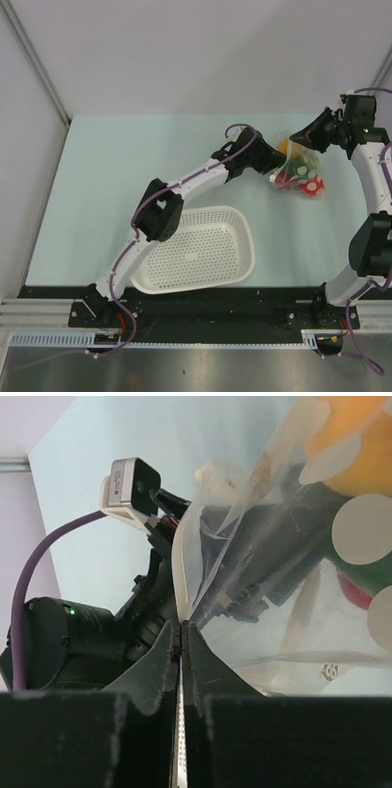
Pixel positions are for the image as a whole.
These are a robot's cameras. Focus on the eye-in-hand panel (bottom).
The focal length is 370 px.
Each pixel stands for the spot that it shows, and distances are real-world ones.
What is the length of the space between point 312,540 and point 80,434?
570 millimetres

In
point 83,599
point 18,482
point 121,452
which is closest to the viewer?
point 121,452

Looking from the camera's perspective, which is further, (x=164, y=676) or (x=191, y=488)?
(x=191, y=488)

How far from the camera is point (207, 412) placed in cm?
42.3

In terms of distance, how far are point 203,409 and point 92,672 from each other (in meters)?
0.35

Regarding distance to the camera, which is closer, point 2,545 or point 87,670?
point 87,670

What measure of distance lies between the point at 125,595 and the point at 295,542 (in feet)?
1.52

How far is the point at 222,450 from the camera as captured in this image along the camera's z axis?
42.2 cm

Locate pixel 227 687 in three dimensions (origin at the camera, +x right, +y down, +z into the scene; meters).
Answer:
(0.007, 0.021, 0.080)

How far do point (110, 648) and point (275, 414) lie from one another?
289 mm

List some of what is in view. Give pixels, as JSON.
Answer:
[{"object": "white zip strip", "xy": [182, 558]}]

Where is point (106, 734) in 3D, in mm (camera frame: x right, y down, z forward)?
(-8, 12, 30)

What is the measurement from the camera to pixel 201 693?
75mm

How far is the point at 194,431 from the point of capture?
445 millimetres

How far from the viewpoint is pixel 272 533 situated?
0.24 m

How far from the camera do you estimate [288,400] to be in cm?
34.9

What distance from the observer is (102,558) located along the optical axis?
0.69 m

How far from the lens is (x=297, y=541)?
9.15 inches
